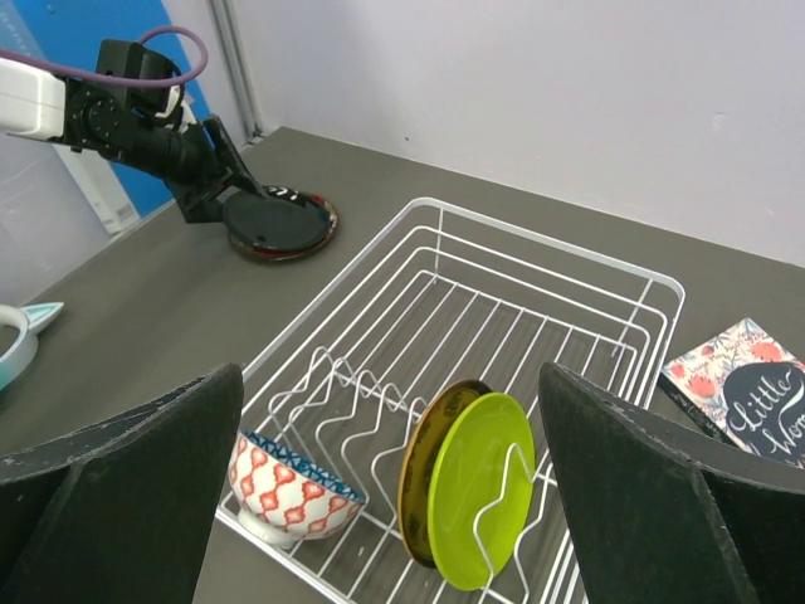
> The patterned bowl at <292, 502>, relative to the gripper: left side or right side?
left
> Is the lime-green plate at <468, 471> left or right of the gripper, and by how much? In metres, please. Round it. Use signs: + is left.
-0.05
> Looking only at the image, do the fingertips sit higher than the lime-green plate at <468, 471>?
yes
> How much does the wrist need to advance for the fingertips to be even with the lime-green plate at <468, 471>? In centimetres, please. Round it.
6
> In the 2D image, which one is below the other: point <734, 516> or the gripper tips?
point <734, 516>
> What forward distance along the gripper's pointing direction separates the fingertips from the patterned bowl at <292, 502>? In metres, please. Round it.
0.04
